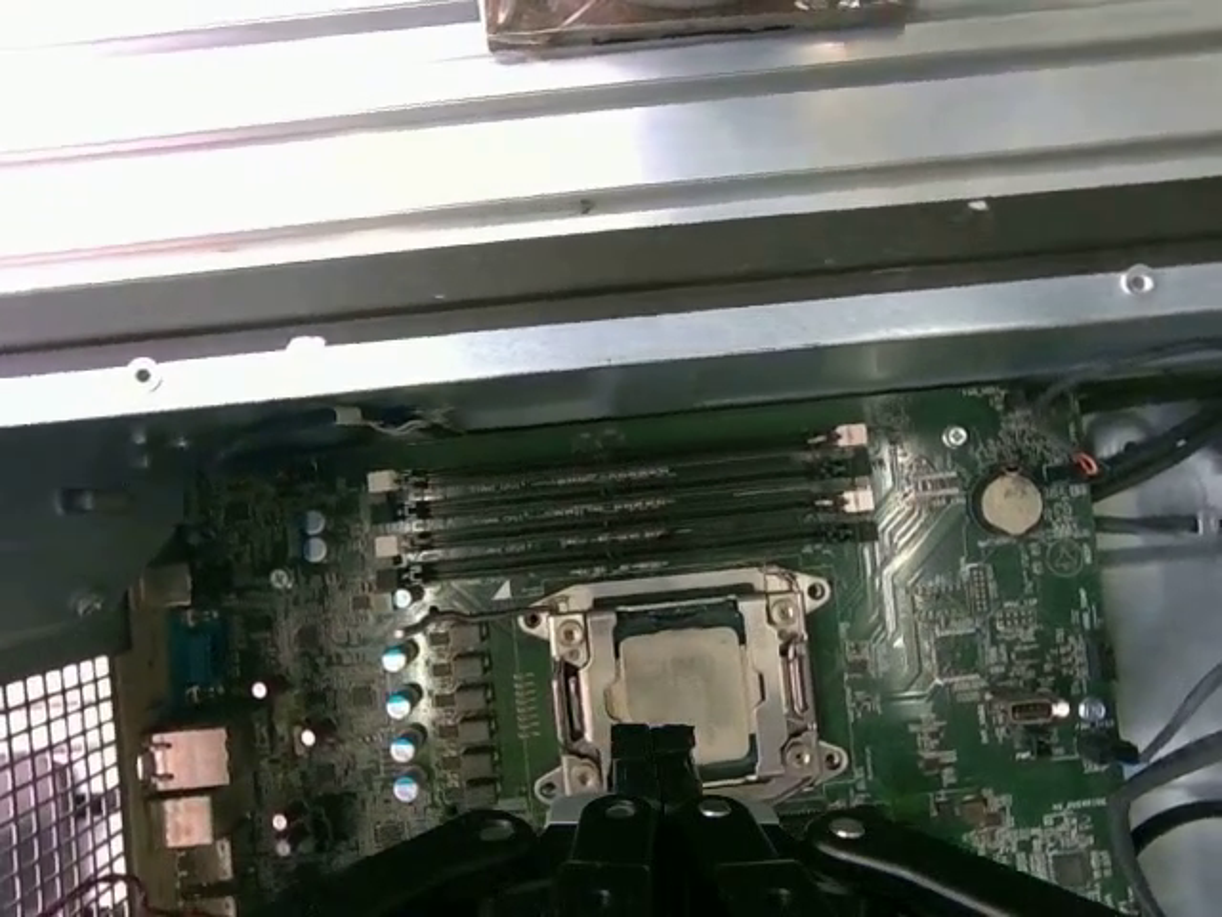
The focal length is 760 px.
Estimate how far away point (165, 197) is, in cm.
28.0
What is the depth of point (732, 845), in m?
0.11
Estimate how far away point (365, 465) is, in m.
0.25
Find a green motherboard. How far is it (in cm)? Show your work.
Location: (422, 629)
Edges: (184, 716), (1105, 644)
Span in the image = √((1105 - 184)² + (716 - 644)²) = 924 px
Real span ≈ 29.6 cm
Depth = focal length × real span / span in the image = 760 × 29.6 / 924 = 24.3 cm
